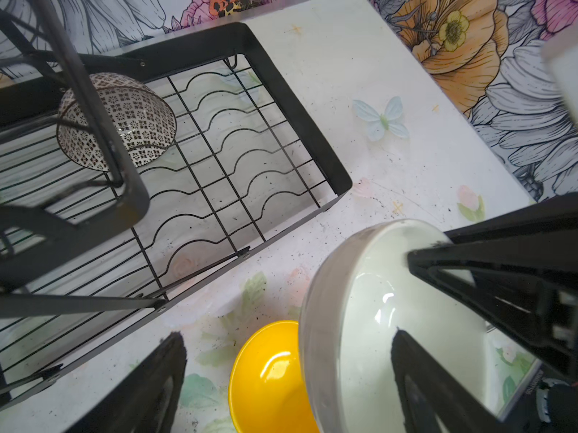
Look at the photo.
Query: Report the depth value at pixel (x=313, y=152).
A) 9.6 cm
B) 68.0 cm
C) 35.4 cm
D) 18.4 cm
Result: C
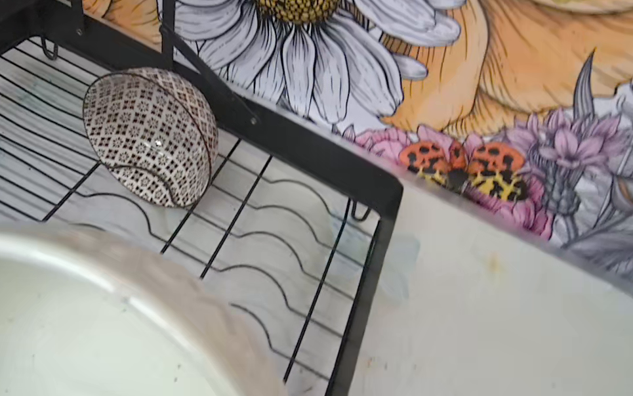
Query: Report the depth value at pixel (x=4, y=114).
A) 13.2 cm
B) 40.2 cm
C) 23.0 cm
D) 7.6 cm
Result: B
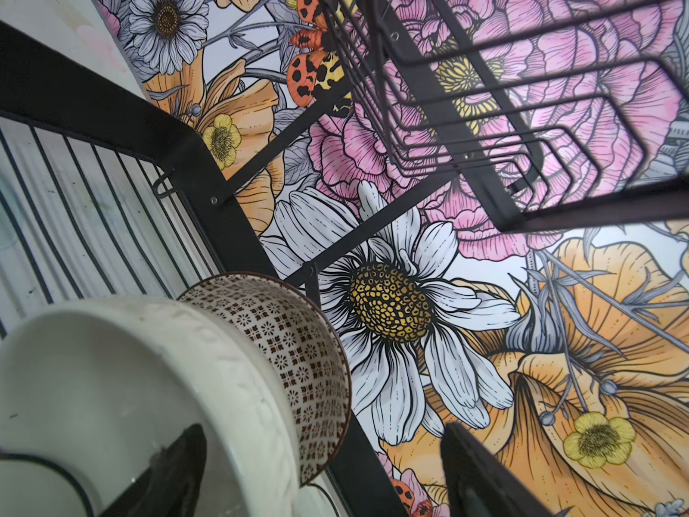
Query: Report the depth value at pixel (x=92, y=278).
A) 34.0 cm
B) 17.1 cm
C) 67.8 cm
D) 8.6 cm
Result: B
